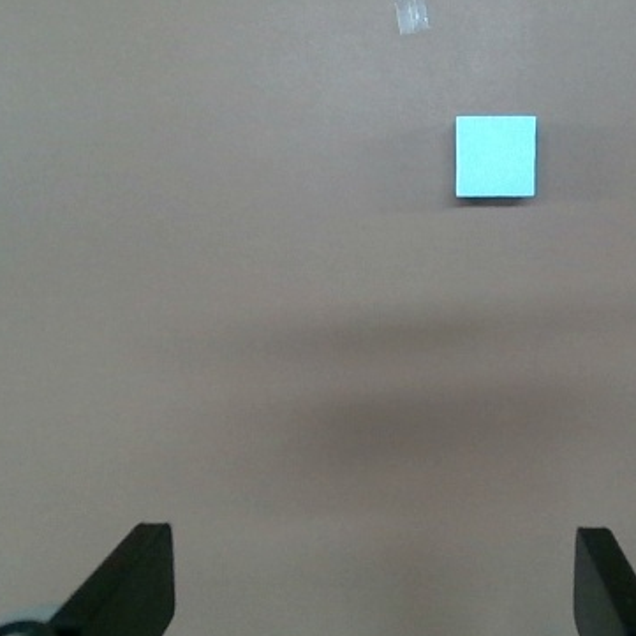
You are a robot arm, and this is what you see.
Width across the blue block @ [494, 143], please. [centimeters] roughly 5.9 cm
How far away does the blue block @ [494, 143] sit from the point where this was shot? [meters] About 0.524 m from the camera.
